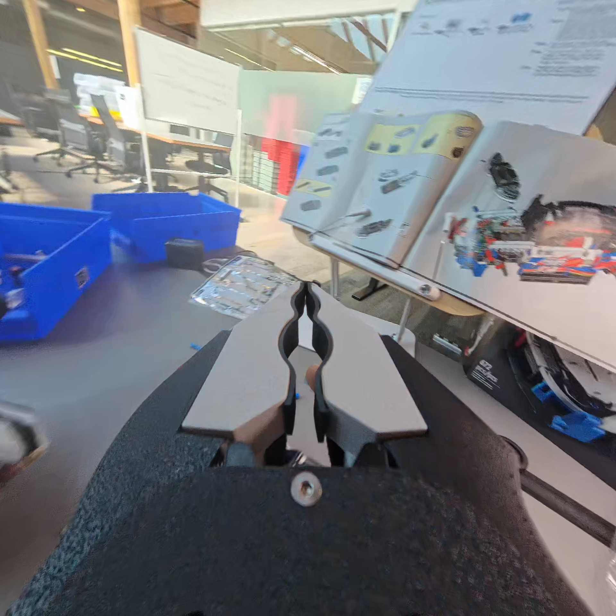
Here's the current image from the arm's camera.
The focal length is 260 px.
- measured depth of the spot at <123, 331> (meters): 0.398
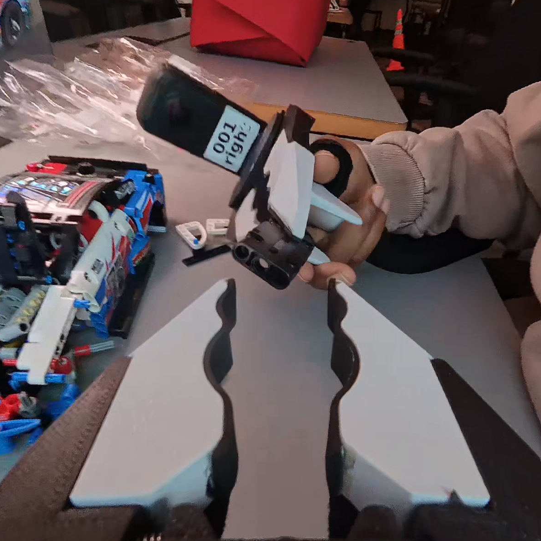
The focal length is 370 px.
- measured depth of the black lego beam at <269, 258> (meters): 0.133
